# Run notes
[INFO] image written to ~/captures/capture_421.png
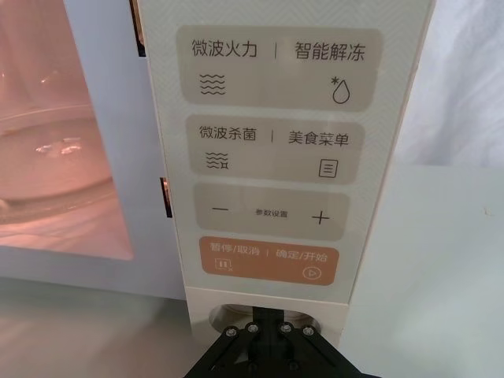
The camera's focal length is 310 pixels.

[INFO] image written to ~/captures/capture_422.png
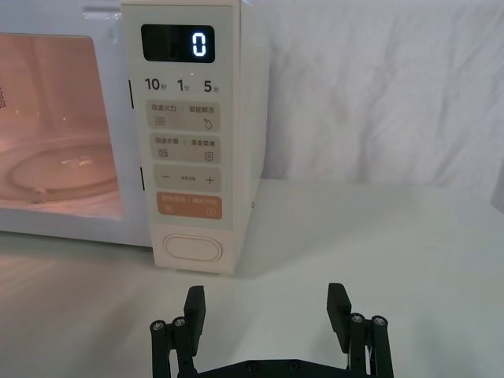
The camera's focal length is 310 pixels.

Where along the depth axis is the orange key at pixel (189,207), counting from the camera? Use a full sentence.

Measured from the camera, the orange key at pixel (189,207) is 0.273 m away.

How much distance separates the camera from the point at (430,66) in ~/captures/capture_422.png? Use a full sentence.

The z-distance from the camera to the point at (430,66) in ~/captures/capture_422.png is 0.519 m.

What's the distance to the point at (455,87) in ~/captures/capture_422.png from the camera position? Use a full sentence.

The distance between the lens and the point at (455,87) in ~/captures/capture_422.png is 0.529 m.

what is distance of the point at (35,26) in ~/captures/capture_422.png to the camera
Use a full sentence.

From where the picture was taken, the point at (35,26) in ~/captures/capture_422.png is about 0.223 m away.

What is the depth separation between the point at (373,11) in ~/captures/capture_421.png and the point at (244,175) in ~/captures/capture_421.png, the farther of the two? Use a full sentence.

The depth of the point at (244,175) in ~/captures/capture_421.png minus the depth of the point at (373,11) in ~/captures/capture_421.png comes out to 0.032 m.

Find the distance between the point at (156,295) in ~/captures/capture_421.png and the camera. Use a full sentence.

The picture puts the point at (156,295) in ~/captures/capture_421.png at a depth of 0.203 m.

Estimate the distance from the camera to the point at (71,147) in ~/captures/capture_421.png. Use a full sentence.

The point at (71,147) in ~/captures/capture_421.png appears at a camera distance of 0.304 m.

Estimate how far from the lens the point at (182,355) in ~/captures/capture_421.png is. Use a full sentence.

The point at (182,355) in ~/captures/capture_421.png sits 0.185 m from the camera.

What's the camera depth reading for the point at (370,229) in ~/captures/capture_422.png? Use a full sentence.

The distance from the camera to the point at (370,229) in ~/captures/capture_422.png is 0.410 m.

